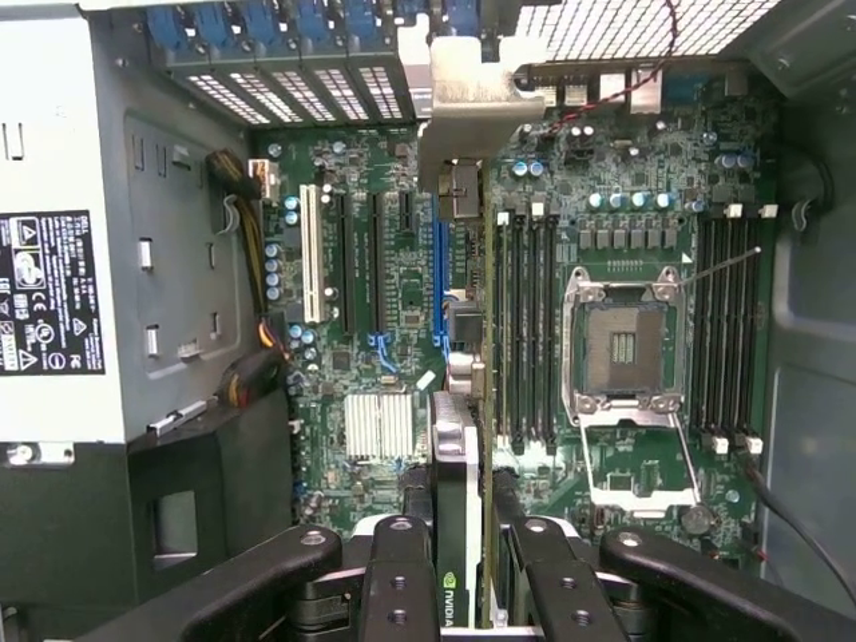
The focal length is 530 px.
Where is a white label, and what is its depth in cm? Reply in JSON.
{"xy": [47, 296], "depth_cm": 20.6}
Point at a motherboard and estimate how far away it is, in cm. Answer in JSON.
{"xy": [387, 280], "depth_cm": 34.1}
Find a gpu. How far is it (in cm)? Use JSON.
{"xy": [455, 495], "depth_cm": 13.0}
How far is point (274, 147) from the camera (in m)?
0.34
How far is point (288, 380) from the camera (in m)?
0.34
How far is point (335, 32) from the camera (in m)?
0.22
